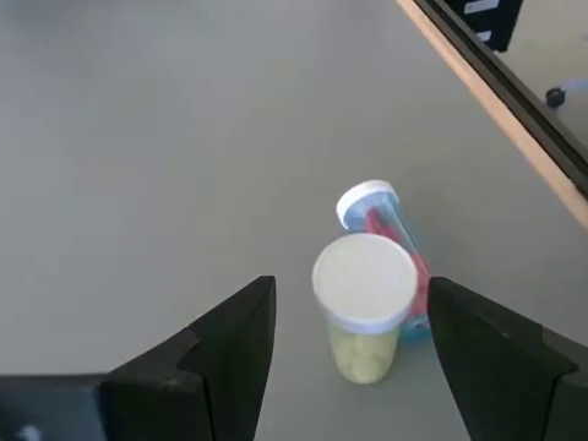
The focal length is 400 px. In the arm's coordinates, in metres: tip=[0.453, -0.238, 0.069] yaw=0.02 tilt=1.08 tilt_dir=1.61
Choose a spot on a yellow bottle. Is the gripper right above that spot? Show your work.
Yellow bottle: pixel (361, 306)
Where the gripper would land: (353, 293)
Error right in the image ≈ 0.001 m
Error up in the image ≈ -0.010 m
Image right, in the arm's axes = (cos(yaw), sin(yaw)) = (cos(0.02), sin(0.02)) = (1.000, 0.020)
Image up, in the arm's axes = (-sin(yaw), cos(yaw)) = (-0.020, 1.000)
Move = error right × image right + error up × image up = 0.001 × (1.000, 0.020) + (-0.010) × (-0.020, 1.000) = (0.001, -0.010) m
New position = tip + move = (0.453, -0.238) + (0.001, -0.010) = (0.454, -0.248) m
Length of the move = √(0.001² + (-0.010)²) = 0.010 m
Lined up (within 0.02 m)? 0.010 < 0.02, so yes
